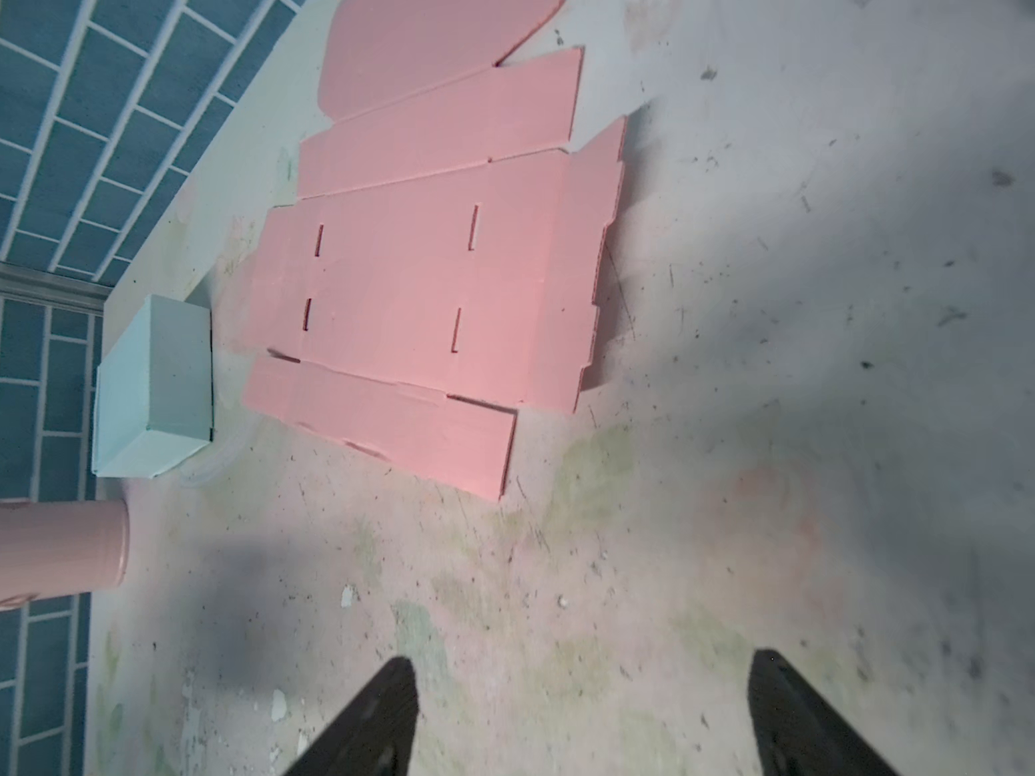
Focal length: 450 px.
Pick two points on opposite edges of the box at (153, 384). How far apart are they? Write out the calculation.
Actual size: about 15.8 cm
Edge pixels: (150, 476), (156, 296)
Size in pixels = sqrt((156 - 150)^2 + (476 - 296)^2) = 180 px
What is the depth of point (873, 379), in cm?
12.1
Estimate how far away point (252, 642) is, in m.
0.306
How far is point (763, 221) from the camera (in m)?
0.140
